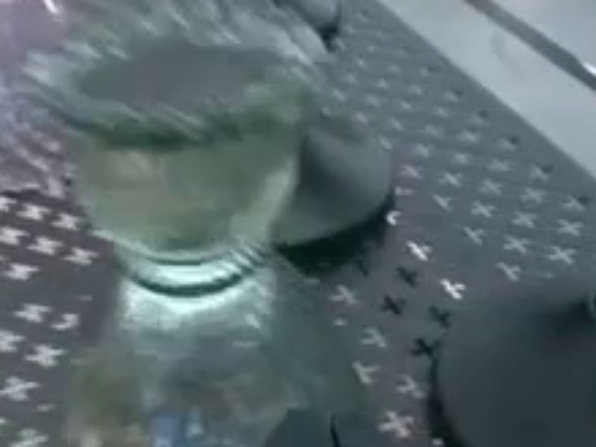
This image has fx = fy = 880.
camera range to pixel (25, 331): 20.0 cm
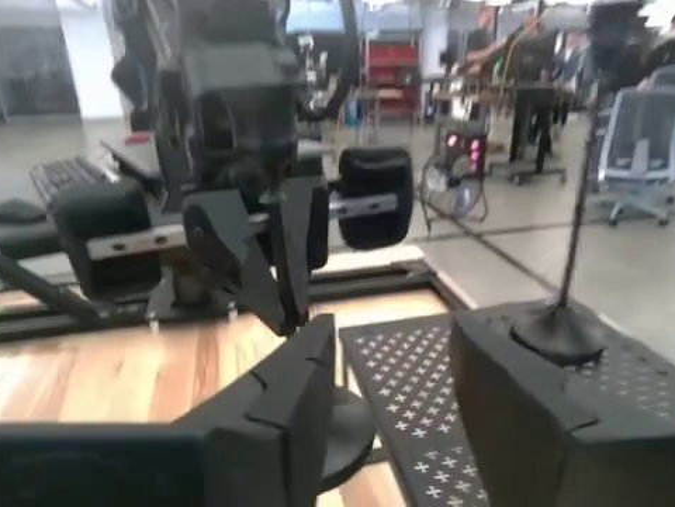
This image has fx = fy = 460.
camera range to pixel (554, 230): 343.0 cm
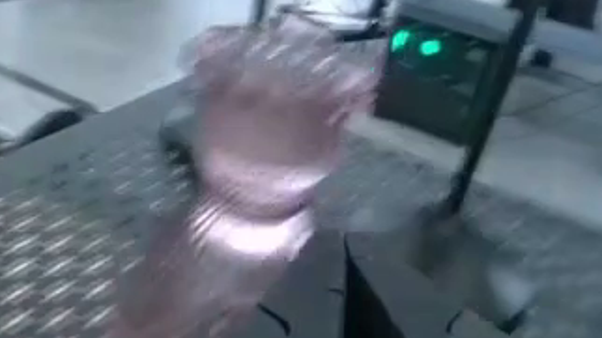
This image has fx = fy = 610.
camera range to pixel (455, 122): 271.4 cm
